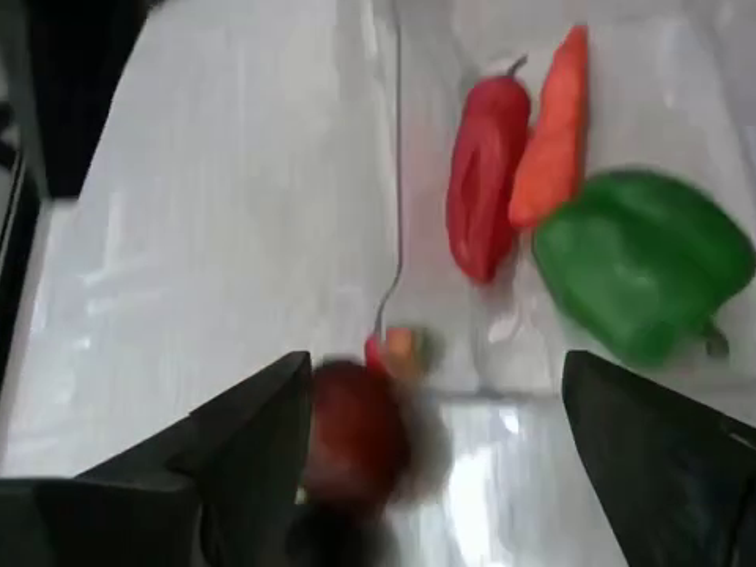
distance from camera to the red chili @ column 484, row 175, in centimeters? 25.4
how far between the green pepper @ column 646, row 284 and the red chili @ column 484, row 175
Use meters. 0.097
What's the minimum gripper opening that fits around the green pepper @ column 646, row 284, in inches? 2.9
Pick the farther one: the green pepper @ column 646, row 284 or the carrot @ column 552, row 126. carrot
